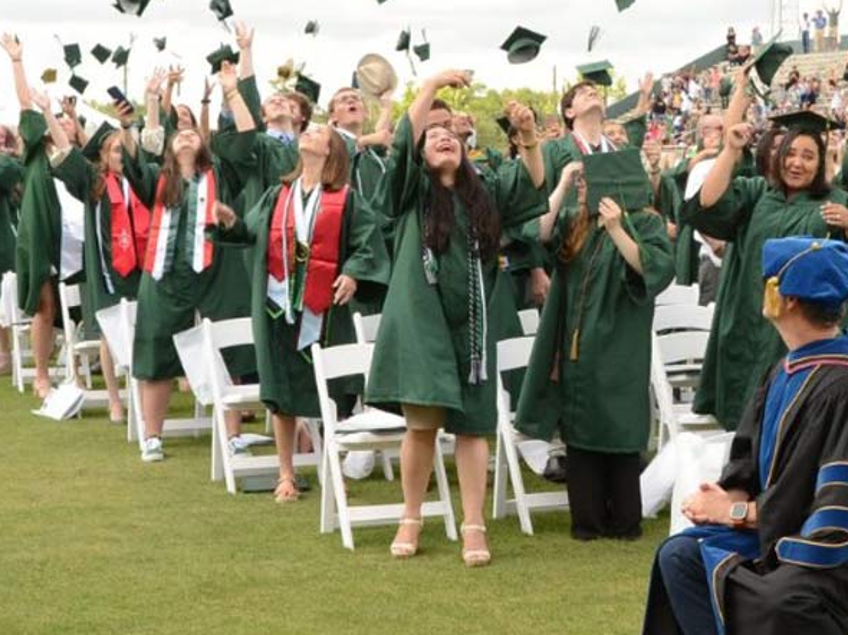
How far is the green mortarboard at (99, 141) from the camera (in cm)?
1205.5
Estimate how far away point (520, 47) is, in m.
11.047
